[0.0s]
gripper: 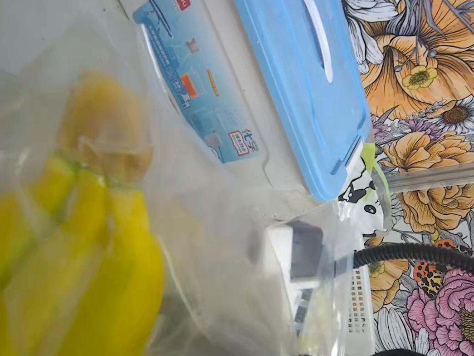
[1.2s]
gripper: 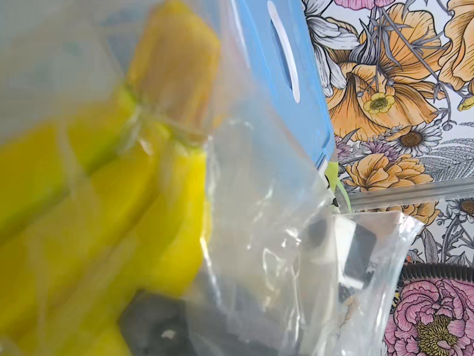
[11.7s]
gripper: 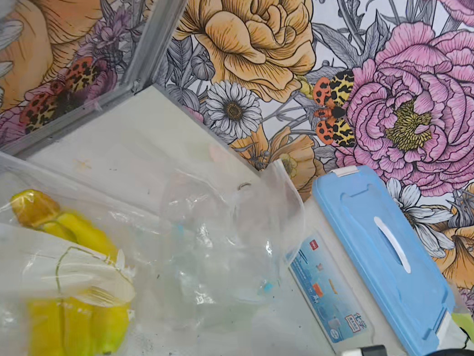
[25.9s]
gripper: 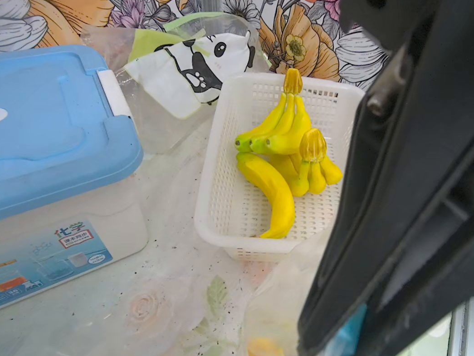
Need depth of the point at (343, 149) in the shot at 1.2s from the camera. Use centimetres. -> Approx. 78.5 cm.
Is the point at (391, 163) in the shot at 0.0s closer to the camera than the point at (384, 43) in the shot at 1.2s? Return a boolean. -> False
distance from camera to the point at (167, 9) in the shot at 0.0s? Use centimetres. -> Approx. 35.5 cm.
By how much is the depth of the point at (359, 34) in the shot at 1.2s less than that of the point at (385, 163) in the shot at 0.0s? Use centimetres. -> 30.6 cm.
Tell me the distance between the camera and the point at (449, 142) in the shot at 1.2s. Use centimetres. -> Approx. 67.4 cm.
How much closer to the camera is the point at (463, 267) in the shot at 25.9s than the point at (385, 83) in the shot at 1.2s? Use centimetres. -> 54.0 cm.
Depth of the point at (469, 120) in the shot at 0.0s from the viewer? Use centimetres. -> Approx. 62.5 cm.
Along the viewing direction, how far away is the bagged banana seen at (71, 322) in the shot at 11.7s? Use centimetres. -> Approx. 33.3 cm.
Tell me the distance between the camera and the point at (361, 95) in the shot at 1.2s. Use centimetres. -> Approx. 63.5 cm.
